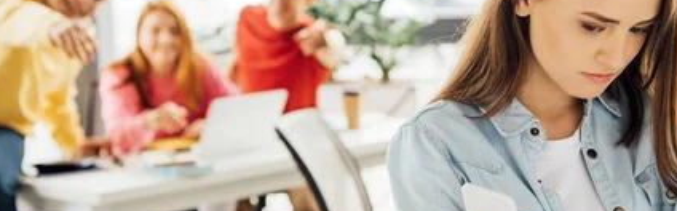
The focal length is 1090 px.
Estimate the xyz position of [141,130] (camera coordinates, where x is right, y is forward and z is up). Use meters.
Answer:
(-0.58, 3.26, -0.07)

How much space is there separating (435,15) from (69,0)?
2638 mm

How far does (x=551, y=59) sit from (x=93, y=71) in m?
4.23

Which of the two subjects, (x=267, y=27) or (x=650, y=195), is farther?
(x=267, y=27)

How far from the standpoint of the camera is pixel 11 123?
10.4 feet

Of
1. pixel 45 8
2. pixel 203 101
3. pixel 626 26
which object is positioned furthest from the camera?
pixel 203 101

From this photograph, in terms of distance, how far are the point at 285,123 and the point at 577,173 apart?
1464 millimetres

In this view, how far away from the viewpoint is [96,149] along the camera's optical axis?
125 inches

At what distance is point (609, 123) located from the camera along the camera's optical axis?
134 cm

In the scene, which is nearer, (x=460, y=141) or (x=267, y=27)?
(x=460, y=141)

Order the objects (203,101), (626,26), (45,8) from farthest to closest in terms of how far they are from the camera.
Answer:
(203,101)
(45,8)
(626,26)

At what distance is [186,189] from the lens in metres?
2.78

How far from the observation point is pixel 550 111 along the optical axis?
1.33m

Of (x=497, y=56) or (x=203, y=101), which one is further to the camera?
(x=203, y=101)

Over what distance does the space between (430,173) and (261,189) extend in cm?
180

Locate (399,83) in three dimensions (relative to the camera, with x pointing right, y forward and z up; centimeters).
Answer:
(27, 472, 9)

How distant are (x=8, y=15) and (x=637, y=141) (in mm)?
2048

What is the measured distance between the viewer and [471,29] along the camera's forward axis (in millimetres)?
1297

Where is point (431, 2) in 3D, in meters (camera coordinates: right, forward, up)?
(0.47, 5.42, 0.51)

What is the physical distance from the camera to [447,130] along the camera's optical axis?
127 centimetres

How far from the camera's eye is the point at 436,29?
17.4 feet

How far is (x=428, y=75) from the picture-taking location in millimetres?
5349

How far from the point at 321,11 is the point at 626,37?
12.8 ft
